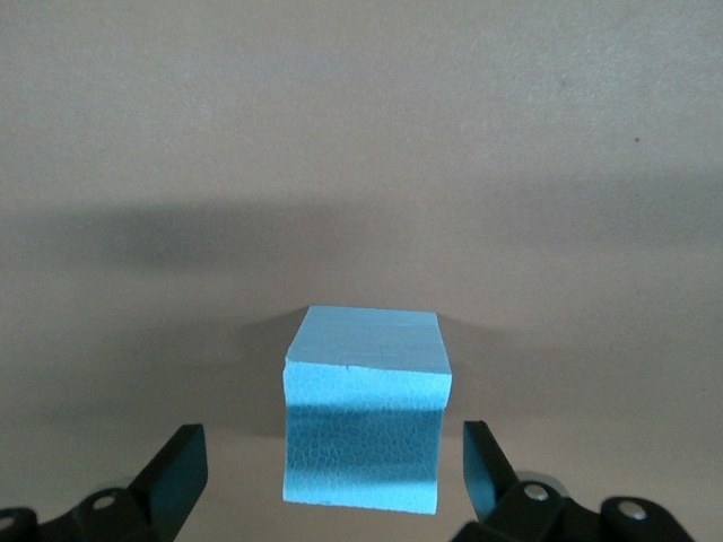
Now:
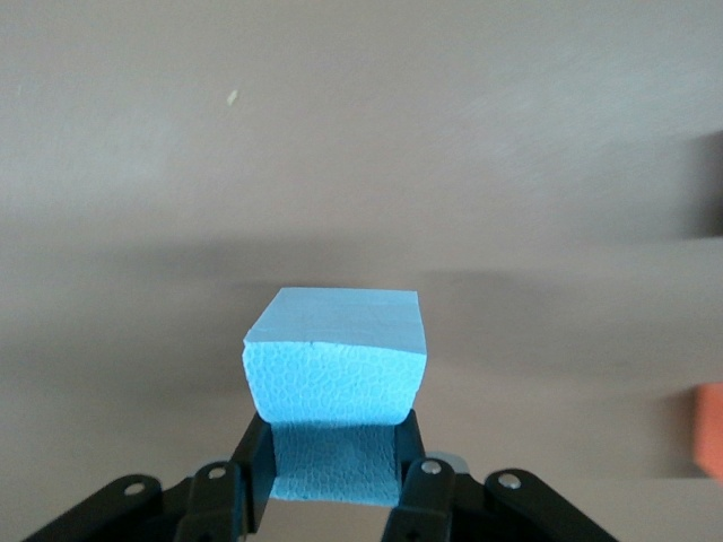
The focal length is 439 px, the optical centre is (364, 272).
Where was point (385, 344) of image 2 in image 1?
moved
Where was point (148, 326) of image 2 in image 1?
[130, 225]
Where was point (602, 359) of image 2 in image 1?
out of view
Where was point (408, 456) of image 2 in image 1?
on the gripper
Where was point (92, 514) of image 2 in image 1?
on the gripper
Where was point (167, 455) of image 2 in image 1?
[164, 423]
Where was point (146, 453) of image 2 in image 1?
[131, 420]
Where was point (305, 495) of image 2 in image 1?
moved
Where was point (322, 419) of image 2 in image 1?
moved
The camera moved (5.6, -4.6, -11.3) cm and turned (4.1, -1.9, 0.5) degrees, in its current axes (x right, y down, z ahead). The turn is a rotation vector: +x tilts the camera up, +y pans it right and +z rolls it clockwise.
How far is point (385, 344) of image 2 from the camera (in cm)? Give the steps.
Match in image 1: it moved, so can't triangulate
Estimated depth ≈ 13.9 cm
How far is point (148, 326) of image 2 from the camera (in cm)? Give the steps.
Match in image 1: (130, 225)
Lens distortion: small
Without the rotation = (130, 225) rotated by (-4.1, 1.9, -0.5) degrees = (149, 259)
Disparity in y = 259 - 326 = -67 px
Pixels from centre = 259 - 272 = -13 px
Depth = (focal length · move down - pixels from centre · move ahead) / disparity = (439 · (-4.6) - (-13) · (-11.3)) / (-67) = (-2019.4 - 146.9) / (-67) = -2166.3 / (-67) = 32.3 cm
